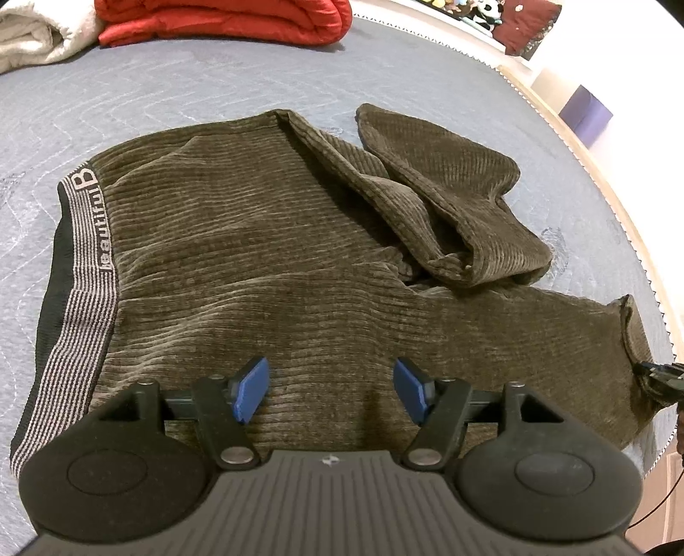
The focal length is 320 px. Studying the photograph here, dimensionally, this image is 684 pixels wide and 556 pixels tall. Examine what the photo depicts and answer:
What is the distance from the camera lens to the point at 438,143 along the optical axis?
386 millimetres

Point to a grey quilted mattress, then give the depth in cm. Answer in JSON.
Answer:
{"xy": [179, 94], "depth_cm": 36.2}

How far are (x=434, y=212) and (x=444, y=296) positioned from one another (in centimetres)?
8.3

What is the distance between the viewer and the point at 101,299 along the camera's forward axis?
18.2 cm

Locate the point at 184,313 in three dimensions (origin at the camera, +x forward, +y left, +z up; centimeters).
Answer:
(20.0, 10.5, -2.0)

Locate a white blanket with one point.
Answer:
[38, 38]

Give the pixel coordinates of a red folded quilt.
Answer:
[222,19]

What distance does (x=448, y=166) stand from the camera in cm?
36.6

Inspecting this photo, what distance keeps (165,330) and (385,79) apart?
62.5 centimetres

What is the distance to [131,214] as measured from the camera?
0.739 feet

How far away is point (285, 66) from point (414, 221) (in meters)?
0.439

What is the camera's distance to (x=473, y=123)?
563 millimetres

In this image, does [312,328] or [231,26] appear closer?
[312,328]

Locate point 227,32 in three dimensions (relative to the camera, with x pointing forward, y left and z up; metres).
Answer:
(0.495, 0.236, 0.551)

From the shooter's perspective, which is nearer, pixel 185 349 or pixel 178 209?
pixel 185 349

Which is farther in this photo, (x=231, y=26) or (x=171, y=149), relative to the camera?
(x=231, y=26)

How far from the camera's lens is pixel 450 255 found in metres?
0.254

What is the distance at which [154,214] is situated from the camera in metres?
0.234

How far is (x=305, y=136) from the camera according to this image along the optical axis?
12.25 inches

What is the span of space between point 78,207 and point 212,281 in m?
0.155
